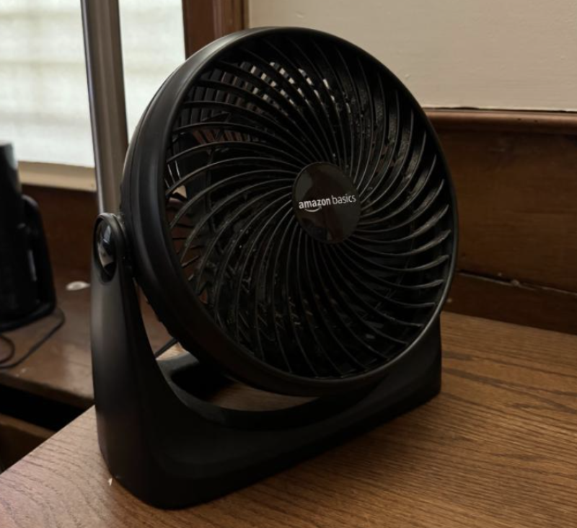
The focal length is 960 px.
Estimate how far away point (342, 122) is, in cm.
62.1
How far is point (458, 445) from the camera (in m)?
0.65
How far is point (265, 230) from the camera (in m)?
0.58
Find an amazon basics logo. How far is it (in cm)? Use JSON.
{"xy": [326, 202], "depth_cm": 59.5}
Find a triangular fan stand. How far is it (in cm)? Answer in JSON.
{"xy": [198, 428], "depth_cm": 59.6}
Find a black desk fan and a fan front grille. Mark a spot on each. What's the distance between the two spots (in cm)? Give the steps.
Black desk fan: at (269, 262), depth ≈ 57.9 cm
Fan front grille: at (262, 227), depth ≈ 57.6 cm
Offset in the image plane ≈ 2.2 cm
Depth offset = 57.9 - 57.6 = 0.3 cm
Distance = √(offset in the image plane² + depth offset²) = √(2.2² + 0.3²) = 2.2 cm
